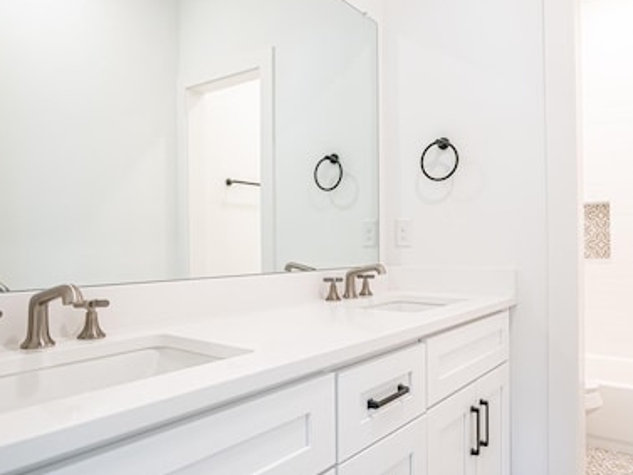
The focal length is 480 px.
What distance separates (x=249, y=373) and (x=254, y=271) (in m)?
0.82

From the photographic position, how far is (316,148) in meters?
1.79

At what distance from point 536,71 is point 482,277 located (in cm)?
75

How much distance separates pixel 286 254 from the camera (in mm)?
1630

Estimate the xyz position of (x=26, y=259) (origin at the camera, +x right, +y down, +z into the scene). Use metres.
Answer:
(-0.60, 0.04, 1.01)

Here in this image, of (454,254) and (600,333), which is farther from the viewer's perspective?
(600,333)

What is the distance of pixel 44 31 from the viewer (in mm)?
1061

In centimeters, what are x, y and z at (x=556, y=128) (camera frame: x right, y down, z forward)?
(82, -37, 158)

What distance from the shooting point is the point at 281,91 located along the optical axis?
1631 mm

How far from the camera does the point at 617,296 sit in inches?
115

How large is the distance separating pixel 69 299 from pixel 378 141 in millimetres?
1448

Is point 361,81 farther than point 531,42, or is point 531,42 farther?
point 361,81

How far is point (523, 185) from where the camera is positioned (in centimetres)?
166

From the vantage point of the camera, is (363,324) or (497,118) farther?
(497,118)

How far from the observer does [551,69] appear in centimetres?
159

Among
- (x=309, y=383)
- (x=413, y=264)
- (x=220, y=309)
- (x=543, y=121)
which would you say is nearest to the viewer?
(x=309, y=383)

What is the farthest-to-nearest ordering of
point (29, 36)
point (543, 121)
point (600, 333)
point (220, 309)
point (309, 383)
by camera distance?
point (600, 333), point (543, 121), point (220, 309), point (29, 36), point (309, 383)

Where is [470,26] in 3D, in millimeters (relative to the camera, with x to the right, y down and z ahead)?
(587, -800, 1782)

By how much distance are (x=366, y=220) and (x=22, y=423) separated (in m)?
1.56

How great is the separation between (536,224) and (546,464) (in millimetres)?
822

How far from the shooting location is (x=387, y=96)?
2.00 metres

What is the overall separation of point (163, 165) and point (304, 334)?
596 millimetres
